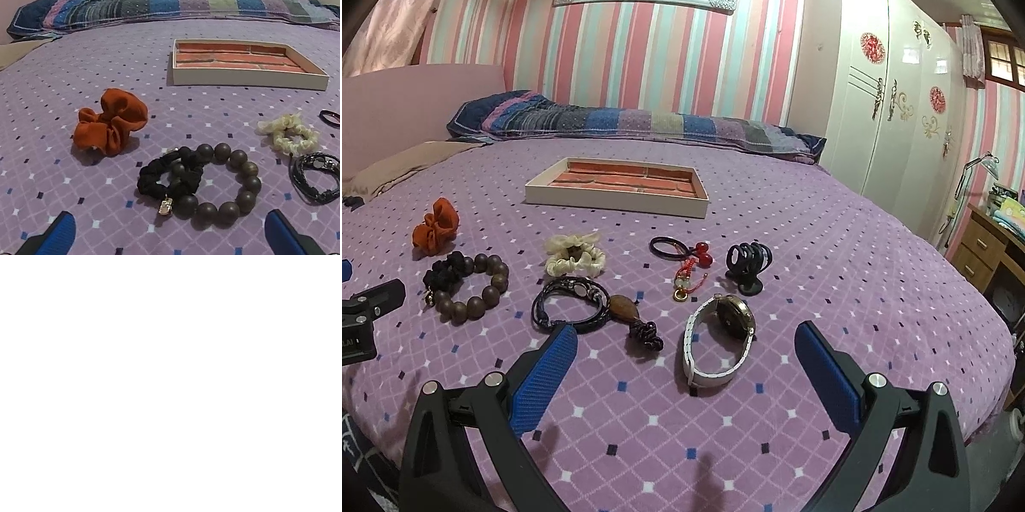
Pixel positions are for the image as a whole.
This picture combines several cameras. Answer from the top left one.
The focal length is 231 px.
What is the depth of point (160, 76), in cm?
46.2
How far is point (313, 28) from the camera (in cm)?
103.2
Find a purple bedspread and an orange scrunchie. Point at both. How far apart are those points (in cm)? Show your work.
Purple bedspread: at (0, 168), depth ≈ 25.7 cm
Orange scrunchie: at (110, 126), depth ≈ 26.6 cm
Offset across the image ≈ 17.4 cm
Depth offset = 26.6 − 25.7 = 0.9 cm
Total distance = √(offset across the image² + depth offset²) = √(17.4² + 0.9²) = 17.4 cm
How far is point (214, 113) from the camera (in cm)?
32.9
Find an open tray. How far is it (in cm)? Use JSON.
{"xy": [247, 80], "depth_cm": 40.1}
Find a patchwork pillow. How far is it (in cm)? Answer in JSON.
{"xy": [176, 9], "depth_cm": 108.7}
